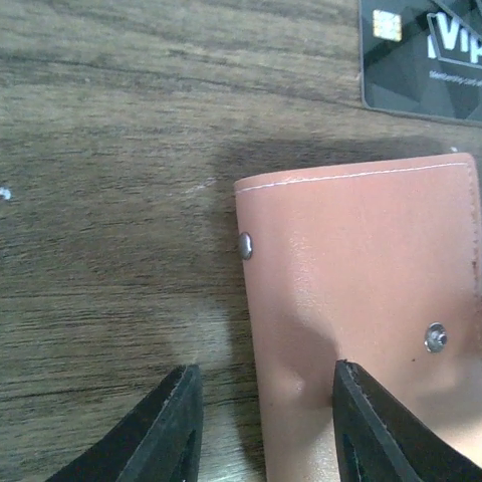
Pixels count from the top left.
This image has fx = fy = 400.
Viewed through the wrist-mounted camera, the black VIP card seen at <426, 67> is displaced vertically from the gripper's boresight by 70 mm up.
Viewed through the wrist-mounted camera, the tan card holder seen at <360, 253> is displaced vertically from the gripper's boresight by 27 mm up.
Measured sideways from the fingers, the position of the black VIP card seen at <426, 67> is 53 mm right.
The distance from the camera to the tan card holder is 102 mm.
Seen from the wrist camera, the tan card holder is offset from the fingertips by 24 mm right.
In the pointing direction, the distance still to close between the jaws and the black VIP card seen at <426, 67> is 73 mm.
